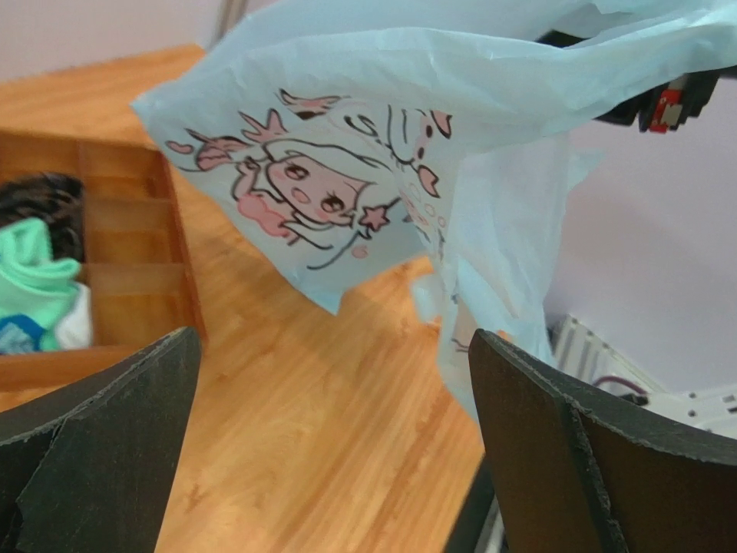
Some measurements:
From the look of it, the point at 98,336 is 40.4cm from the camera.
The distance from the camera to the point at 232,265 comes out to 55.4cm.
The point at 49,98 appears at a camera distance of 57.8cm.
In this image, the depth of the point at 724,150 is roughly 60.8cm.
